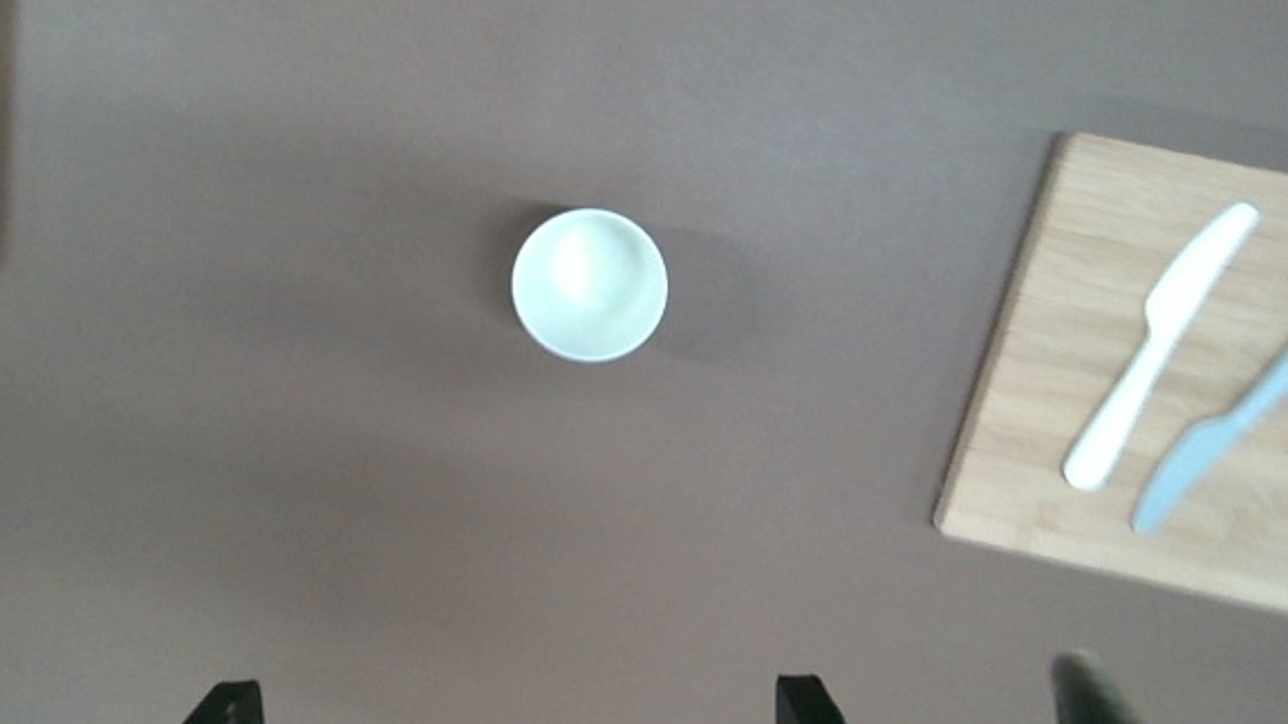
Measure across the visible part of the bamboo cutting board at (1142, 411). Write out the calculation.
True size ~ 24.1 cm
Edges: (1109, 571), (1195, 157)
Size in pixels = sqrt((1195 - 1109)**2 + (571 - 157)**2) = 423 px
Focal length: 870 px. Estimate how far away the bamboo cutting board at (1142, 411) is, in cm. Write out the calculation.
Distance = focal length * true size / size in pixels = 870 * 24.1 / 423 = 49.6 cm
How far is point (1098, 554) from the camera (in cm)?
51.2
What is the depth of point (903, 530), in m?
0.528
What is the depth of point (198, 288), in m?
0.529
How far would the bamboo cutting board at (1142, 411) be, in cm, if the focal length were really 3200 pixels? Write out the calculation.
Distance = focal length * true size / size in pixels = 3200 * 24.1 / 423 = 182.3 cm
